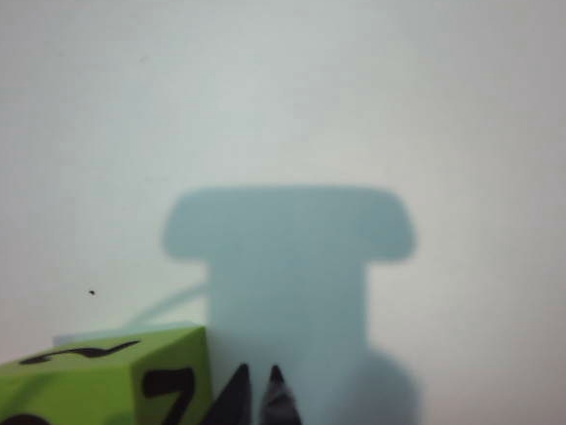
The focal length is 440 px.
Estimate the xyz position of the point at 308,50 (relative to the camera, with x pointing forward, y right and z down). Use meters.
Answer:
(0.153, 0.009, -0.056)

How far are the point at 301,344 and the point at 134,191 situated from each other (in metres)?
0.079

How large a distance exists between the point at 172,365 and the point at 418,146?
0.328 feet

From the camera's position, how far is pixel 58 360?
124 millimetres

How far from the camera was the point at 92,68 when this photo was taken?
0.548ft

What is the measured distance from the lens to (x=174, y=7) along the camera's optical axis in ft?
0.535

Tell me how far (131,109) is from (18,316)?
85 mm

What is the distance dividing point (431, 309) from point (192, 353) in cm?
7.5

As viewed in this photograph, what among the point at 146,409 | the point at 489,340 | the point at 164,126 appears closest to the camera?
the point at 146,409

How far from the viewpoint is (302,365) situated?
0.145 meters

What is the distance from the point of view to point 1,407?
0.107 m

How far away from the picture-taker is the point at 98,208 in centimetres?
16.2

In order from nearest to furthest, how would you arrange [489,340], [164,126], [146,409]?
1. [146,409]
2. [489,340]
3. [164,126]

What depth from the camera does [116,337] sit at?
0.502 ft

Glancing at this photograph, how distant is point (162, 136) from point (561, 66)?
5.33 inches

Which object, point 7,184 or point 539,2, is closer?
point 539,2

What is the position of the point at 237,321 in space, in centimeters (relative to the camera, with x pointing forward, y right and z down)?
(15.0, -1.5, 3.6)

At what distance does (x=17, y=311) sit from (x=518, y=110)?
0.186 metres

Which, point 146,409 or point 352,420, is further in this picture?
point 352,420

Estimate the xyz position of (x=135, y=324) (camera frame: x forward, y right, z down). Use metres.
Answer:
(0.156, -0.051, 0.038)

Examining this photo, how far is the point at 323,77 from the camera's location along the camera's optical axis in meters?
0.151

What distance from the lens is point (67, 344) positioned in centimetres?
15.5

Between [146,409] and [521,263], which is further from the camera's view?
[521,263]
